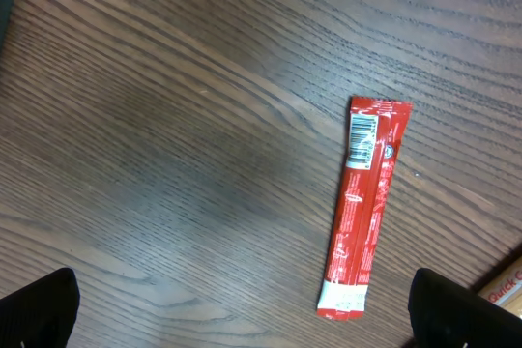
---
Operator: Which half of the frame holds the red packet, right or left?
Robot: right
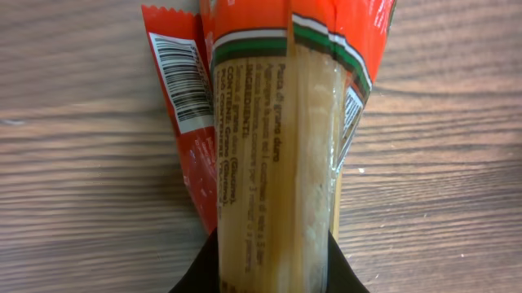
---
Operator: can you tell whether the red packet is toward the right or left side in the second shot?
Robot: left
